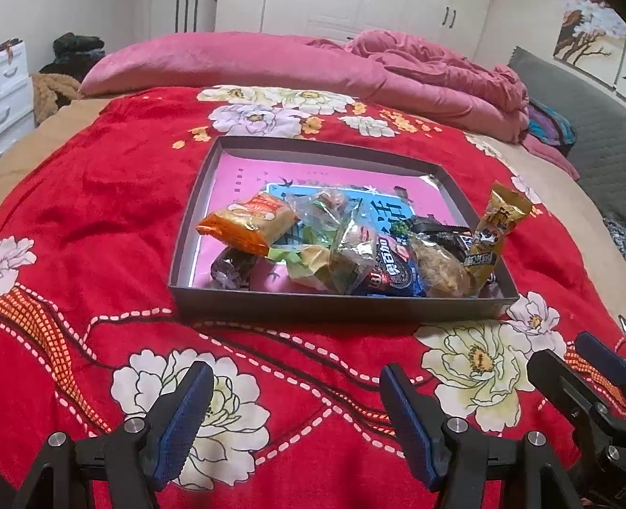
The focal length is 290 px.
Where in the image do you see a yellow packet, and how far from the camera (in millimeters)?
[496, 228], 212 millimeters

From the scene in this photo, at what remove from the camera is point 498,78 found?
0.742 meters

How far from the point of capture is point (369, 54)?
2.727 feet

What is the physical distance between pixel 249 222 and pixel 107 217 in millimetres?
173

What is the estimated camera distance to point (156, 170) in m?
0.298

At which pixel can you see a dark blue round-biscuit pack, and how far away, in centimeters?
(387, 269), 22.1 centimeters

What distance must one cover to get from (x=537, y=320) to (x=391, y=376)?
0.247 metres

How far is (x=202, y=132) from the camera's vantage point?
1.215 feet

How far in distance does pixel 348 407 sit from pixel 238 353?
0.267 ft

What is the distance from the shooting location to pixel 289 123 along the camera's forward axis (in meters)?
0.413

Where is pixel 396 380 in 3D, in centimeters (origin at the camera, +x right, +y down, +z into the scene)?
(3.2, 4.6, 9.7)

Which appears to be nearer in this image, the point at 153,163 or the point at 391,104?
the point at 153,163

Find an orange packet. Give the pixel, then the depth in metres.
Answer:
(248, 221), 0.192 metres

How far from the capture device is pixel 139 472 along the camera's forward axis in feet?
0.153

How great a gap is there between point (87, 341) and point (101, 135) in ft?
1.222

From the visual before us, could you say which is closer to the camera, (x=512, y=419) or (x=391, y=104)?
(x=512, y=419)

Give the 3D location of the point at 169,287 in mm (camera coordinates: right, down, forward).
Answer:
(-92, 20, 170)

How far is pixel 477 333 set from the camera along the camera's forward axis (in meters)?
0.225

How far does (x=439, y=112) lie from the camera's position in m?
0.706

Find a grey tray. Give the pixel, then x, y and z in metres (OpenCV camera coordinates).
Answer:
(338, 307), at (0.017, 0.036, 0.197)

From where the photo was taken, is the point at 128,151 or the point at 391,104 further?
the point at 391,104
